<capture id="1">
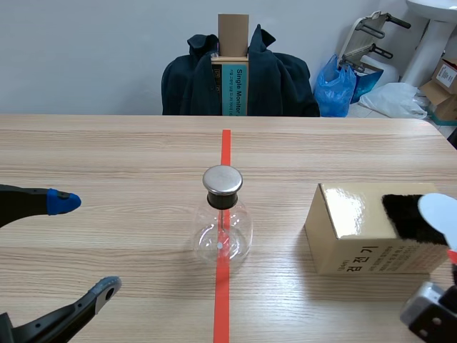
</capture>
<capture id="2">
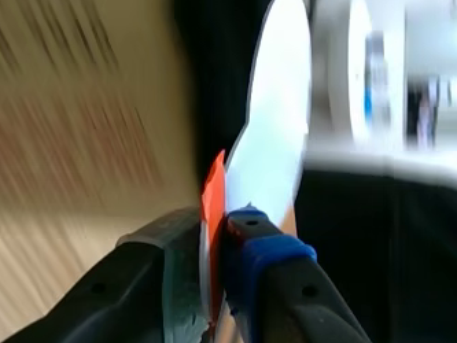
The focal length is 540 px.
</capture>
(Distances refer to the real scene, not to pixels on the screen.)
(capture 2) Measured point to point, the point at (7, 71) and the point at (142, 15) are 0.04 m apart.
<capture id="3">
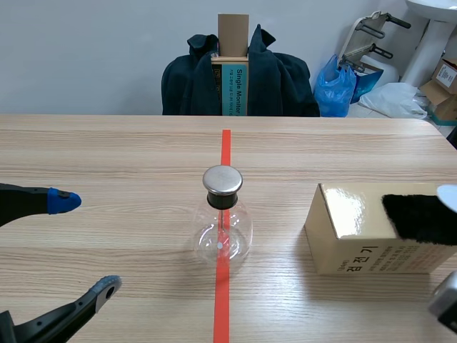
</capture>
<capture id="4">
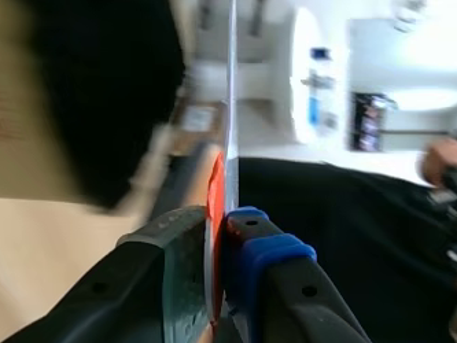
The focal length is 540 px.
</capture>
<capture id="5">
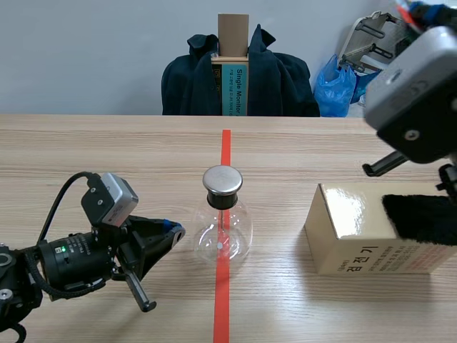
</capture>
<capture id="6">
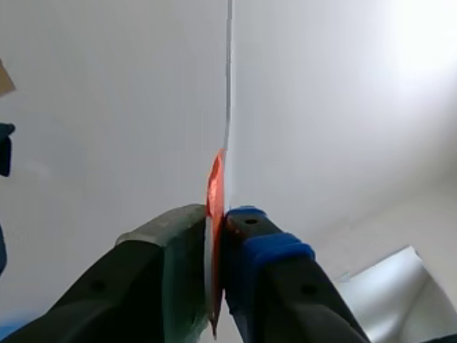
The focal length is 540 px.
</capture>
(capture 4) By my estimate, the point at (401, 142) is 2.53 m from the camera.
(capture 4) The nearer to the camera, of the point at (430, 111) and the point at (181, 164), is the point at (181, 164).
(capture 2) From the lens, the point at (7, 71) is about 0.14 m away.
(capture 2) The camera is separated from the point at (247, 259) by 0.10 m.
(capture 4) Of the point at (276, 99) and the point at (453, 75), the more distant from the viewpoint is the point at (453, 75).
